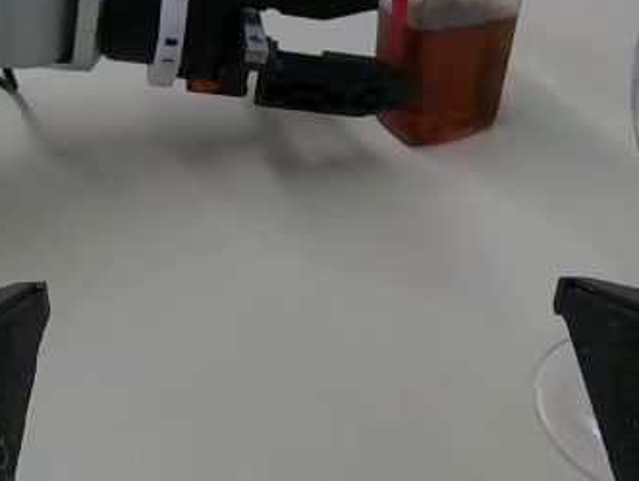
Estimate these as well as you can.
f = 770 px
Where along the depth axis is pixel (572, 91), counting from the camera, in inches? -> 16.4 inches
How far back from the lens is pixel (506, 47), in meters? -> 0.366 meters
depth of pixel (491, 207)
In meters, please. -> 0.342 meters
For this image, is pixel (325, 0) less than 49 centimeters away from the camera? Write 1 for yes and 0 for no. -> 1
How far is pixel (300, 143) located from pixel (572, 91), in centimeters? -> 15.3 centimeters
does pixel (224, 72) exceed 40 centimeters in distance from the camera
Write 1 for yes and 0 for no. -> 0
